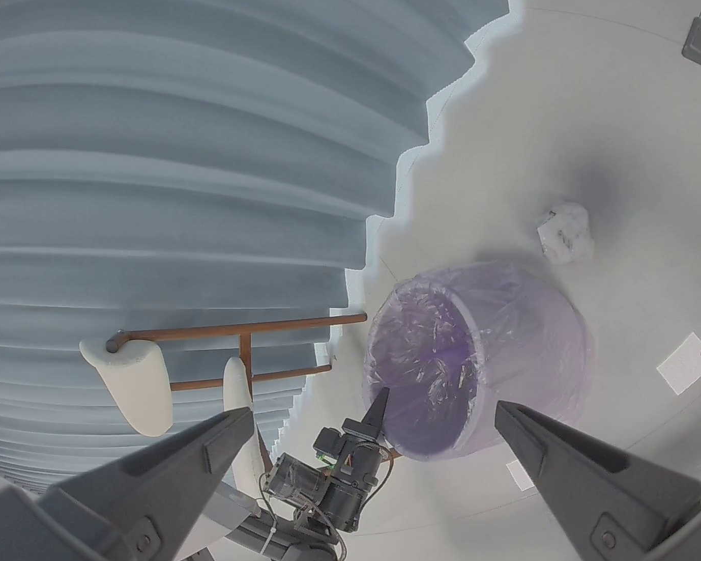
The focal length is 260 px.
Give the 3D distance separating the spot at (516,486) and the spot at (330,422).
(A) 1.662m
(B) 0.812m
(B)
Give me the depth of the spot at (448,123).
(A) 0.898m
(B) 0.566m
(B)
Now find how far the spot at (166,300) is from the spot at (448,123).
(A) 0.429m
(B) 0.850m
(B)
Estimate the distance that separates the spot at (409,189) and the spot at (286,145).
(A) 0.160m
(B) 0.341m
(B)
For this image, is the spot at (286,145) less than 1m away from the camera?
(A) Yes
(B) No
(A)
nearer the camera? the spot at (166,300) or the spot at (516,486)
(A) the spot at (166,300)
(B) the spot at (516,486)
(B)
